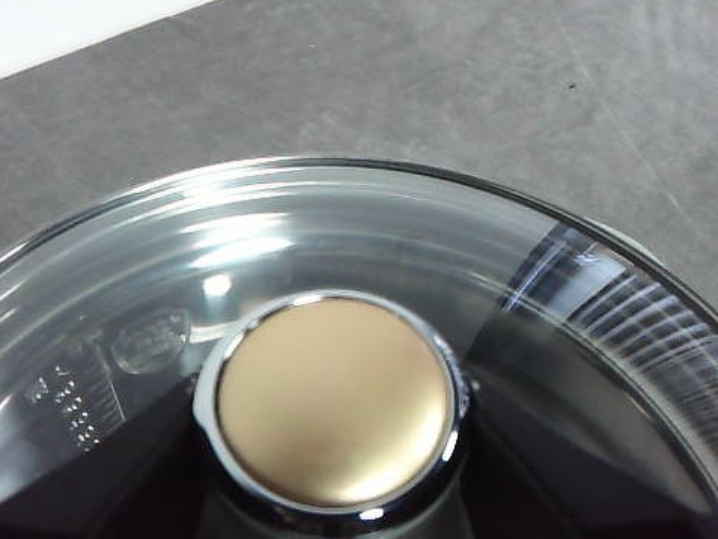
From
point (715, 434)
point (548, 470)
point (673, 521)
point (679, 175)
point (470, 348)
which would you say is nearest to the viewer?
point (673, 521)

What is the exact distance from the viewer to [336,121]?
1.594 ft

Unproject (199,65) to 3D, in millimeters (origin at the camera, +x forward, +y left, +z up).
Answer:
(527, 125, 160)

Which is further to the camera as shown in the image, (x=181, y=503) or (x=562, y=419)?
(x=562, y=419)

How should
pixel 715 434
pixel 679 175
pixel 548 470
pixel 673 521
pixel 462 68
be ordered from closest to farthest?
pixel 673 521, pixel 548 470, pixel 715 434, pixel 679 175, pixel 462 68

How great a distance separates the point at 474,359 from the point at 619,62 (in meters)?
0.46

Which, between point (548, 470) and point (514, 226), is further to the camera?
point (514, 226)

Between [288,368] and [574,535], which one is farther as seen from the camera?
[288,368]

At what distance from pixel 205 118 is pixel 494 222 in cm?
35.2

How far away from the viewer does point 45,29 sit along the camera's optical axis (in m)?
0.51

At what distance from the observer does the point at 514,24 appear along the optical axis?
58.1 cm

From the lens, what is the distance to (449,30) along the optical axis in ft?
1.88

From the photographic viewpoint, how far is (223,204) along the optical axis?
0.18m

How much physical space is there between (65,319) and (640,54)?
0.53 meters

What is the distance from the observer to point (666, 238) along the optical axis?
1.379 feet

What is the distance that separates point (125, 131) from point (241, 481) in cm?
42.4

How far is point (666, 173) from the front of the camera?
45.9 cm

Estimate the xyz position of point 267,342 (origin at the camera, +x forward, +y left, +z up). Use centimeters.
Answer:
(10.6, 1.4, -1.1)

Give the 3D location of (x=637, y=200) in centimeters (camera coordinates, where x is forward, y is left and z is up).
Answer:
(44.1, -17.6, 4.4)

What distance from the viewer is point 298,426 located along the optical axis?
3.83 inches

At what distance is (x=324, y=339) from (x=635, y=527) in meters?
0.05

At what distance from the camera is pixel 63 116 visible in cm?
47.9

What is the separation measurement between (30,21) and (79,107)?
8.3cm
